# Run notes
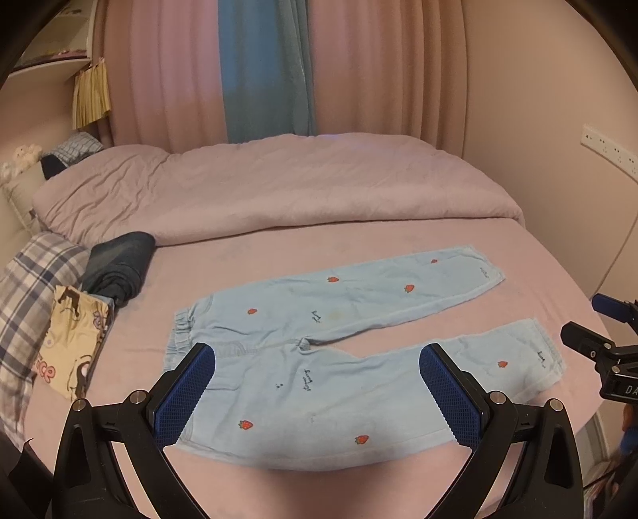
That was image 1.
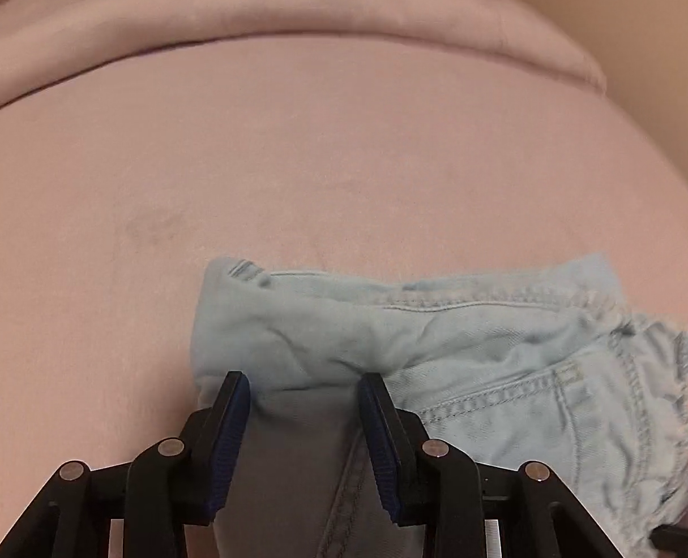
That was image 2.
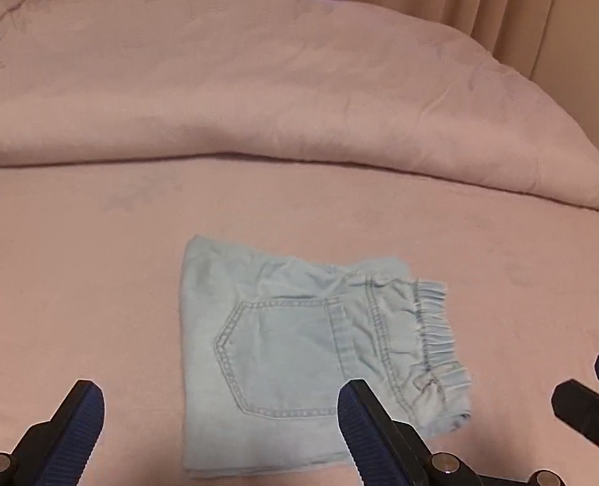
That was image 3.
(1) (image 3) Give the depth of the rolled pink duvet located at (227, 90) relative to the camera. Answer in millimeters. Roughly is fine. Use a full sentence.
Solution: The depth of the rolled pink duvet located at (227, 90) is 502 millimeters.
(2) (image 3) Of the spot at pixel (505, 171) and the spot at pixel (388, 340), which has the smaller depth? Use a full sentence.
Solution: Between the spot at pixel (388, 340) and the spot at pixel (505, 171), the nearer to the camera turns out to be the spot at pixel (388, 340).
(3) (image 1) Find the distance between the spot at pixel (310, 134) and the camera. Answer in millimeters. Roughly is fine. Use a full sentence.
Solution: Looking through the camera, the spot at pixel (310, 134) is about 1119 millimeters away.
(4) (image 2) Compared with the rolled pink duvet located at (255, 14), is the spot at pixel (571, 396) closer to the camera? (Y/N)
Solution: Y
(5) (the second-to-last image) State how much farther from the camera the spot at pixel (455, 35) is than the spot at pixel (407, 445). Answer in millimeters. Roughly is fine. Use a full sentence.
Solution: The offset in depth of the spot at pixel (455, 35) relative to the spot at pixel (407, 445) is 267 millimeters.
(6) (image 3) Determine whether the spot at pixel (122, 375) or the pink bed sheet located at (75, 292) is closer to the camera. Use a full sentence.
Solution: Between the spot at pixel (122, 375) and the pink bed sheet located at (75, 292), the one closer to the camera is the spot at pixel (122, 375).
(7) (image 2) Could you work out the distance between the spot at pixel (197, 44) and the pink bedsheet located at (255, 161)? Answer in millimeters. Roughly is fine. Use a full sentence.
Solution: The distance of the spot at pixel (197, 44) from the pink bedsheet located at (255, 161) is about 217 millimeters.
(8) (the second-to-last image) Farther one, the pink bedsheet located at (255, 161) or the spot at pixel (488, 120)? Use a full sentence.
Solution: Out of the pink bedsheet located at (255, 161) and the spot at pixel (488, 120), the one further from the camera is the spot at pixel (488, 120).
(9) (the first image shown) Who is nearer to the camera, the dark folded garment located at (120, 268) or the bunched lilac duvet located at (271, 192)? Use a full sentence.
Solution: The nearer to the camera, of the dark folded garment located at (120, 268) and the bunched lilac duvet located at (271, 192), is the dark folded garment.
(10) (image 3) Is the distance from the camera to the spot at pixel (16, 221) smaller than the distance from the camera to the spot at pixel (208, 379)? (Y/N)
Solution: N
